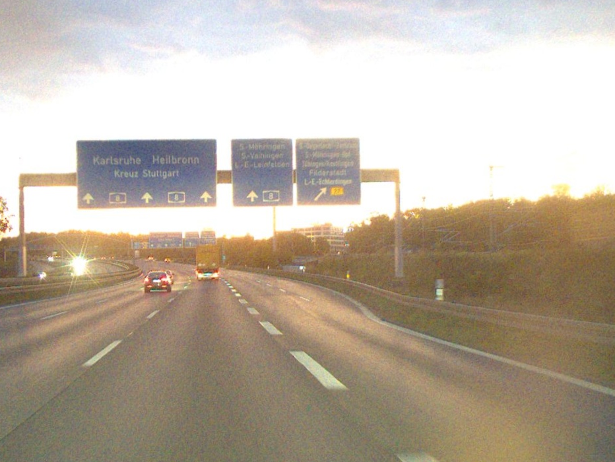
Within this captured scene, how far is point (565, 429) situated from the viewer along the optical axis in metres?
10.8

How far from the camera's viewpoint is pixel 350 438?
10.1 meters

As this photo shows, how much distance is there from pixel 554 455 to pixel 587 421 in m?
2.31

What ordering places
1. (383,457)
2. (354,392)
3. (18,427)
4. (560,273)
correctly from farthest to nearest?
(560,273) → (354,392) → (18,427) → (383,457)

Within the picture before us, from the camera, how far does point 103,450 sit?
30.4 feet

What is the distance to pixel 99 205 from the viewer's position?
6759 centimetres

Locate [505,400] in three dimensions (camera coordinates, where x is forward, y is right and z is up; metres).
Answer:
(13.34, 2.44, -1.99)

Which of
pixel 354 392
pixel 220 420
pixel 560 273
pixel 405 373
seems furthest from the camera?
pixel 560 273

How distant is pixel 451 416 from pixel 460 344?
1182 cm

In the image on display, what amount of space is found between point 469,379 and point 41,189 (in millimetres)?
56138

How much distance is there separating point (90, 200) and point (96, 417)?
188ft

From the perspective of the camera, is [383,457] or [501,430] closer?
[383,457]

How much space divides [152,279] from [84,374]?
57788mm

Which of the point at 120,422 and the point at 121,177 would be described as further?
the point at 121,177

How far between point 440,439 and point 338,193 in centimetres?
5934

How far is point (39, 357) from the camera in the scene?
19186 millimetres

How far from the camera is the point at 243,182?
68635mm

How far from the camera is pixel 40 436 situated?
10.0 m

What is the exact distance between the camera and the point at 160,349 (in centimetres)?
2134

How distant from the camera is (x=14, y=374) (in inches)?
639

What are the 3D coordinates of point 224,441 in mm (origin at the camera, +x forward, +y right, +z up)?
(9833, -772, -1864)

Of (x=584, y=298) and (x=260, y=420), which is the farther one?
(x=584, y=298)

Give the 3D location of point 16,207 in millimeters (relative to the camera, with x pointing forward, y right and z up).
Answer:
(66970, -18550, 1476)
